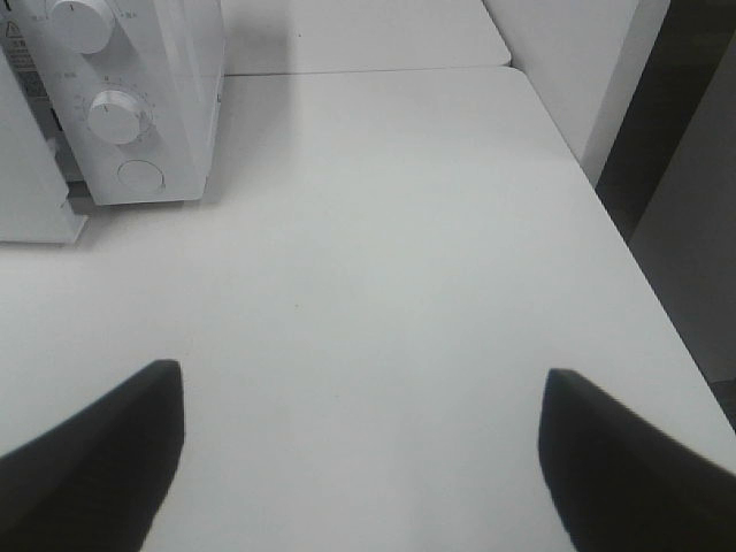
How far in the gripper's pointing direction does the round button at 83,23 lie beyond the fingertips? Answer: Around 0.304 metres forward.
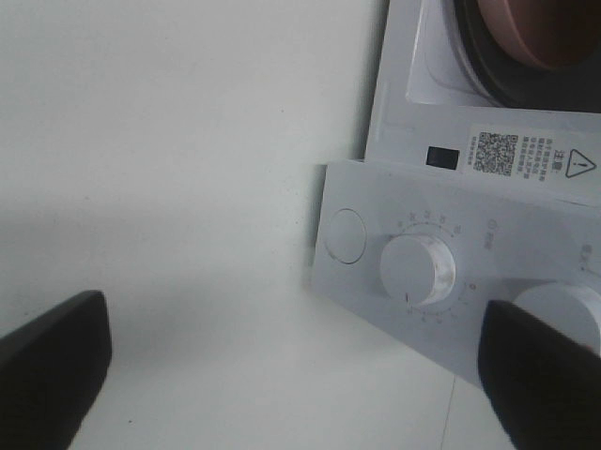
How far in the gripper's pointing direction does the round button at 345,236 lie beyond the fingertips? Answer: Around 0.173 metres forward.
